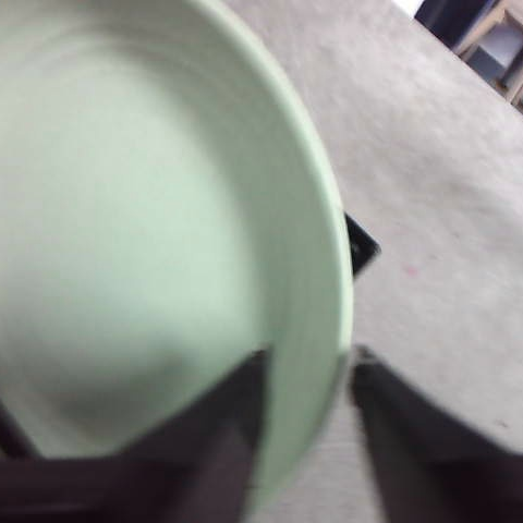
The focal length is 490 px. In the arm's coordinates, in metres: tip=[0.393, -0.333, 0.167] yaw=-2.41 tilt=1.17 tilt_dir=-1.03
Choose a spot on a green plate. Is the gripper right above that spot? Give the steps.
Green plate: pixel (153, 226)
Going straight down, the gripper lands at: (302, 374)
Error right in the image ≈ -0.050 m
Error up in the image ≈ 0.076 m
Image right, in the arm's axes = (cos(yaw), sin(yaw)) = (cos(-2.41), sin(-2.41)) = (-0.744, -0.668)
Image up, in the arm's axes = (-sin(yaw), cos(yaw)) = (0.668, -0.744)
Move = error right * image right + error up * image up = -0.050 * (-0.744, -0.668) + 0.076 * (0.668, -0.744) = (0.088, -0.023) m
Goal = tip + move = (0.393, -0.333) + (0.088, -0.023) = (0.481, -0.356) m
Length of the move = sqrt(0.088^2 + (-0.023)^2) = 0.091 m
Lined up (within 0.02 m)? 0.091 >= 0.02, so no
